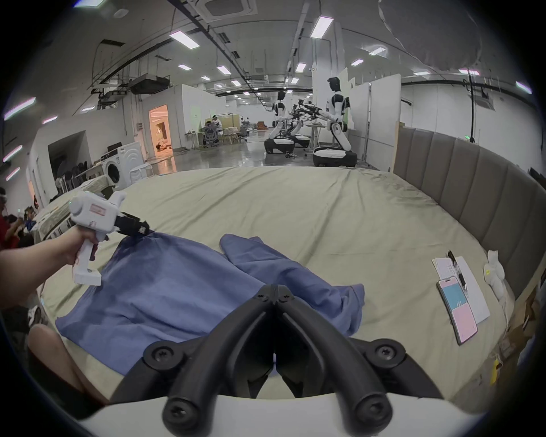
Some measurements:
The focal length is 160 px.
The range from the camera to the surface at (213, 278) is 0.252 m.
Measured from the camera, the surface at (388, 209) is 0.489 m away.
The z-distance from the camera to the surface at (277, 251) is 0.323 m.
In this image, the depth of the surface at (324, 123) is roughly 3.231 m.
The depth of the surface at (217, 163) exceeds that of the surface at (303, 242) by 3.241 m.
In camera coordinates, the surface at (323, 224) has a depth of 0.428 m.
